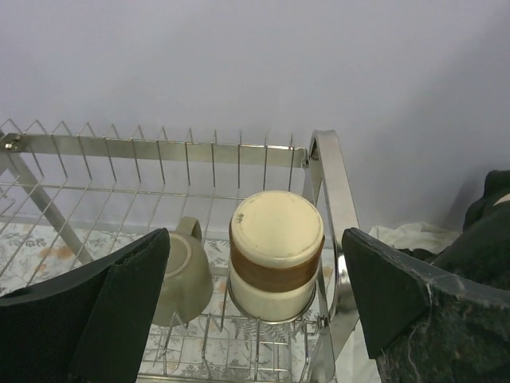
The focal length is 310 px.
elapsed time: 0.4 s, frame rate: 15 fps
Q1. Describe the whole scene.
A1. A metal wire rack stands in front of a plain pale wall, with a greenish-grey mug and a cream cup with a brown band resting in it. Two dark gripper fingers reach in from the lower edges. Some white fabric and a dark object are visible on the right.

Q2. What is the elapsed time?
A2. The elapsed time is 0.4 s.

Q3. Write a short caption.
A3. A gripper reaches toward a mug and a banded cup in a wire dish rack.

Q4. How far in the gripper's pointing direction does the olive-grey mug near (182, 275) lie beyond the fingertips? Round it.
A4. 2 cm.

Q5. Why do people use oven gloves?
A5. They protect the hands from burns when holding hot dishes.

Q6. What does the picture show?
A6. It shows a metal wire rack holding two pieces of drinkware, seen between two dark gripper fingers.

